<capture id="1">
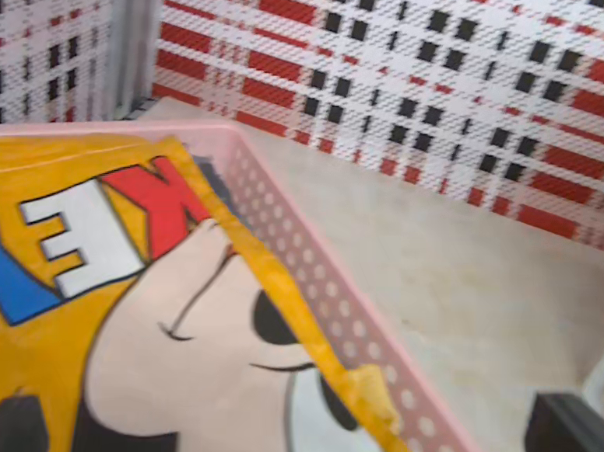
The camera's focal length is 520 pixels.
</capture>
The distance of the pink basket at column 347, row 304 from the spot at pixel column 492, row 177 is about 38 cm.
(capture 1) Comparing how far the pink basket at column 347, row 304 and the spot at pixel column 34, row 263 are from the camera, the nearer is the spot at pixel column 34, row 263.
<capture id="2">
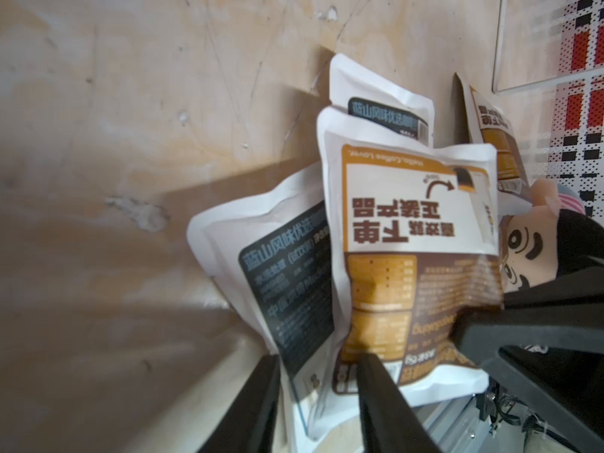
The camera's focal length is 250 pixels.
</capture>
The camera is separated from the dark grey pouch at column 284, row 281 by 10 cm.
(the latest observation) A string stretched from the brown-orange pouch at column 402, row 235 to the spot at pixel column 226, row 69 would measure 9 cm.
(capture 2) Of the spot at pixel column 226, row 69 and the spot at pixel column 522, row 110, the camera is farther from the spot at pixel column 522, row 110.
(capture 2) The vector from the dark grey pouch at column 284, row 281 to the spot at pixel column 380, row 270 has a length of 4 cm.
